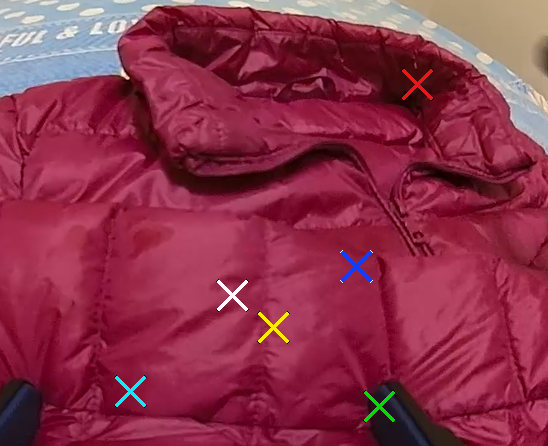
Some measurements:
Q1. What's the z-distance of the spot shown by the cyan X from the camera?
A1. 0.09 meters

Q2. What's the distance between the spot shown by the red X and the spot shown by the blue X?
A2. 0.20 meters

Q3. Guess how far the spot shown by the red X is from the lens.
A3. 0.27 meters

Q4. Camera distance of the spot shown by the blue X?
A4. 0.12 meters

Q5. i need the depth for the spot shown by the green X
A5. 0.10 meters

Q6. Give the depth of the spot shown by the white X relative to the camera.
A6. 0.11 meters

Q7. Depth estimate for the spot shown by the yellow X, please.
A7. 0.11 meters

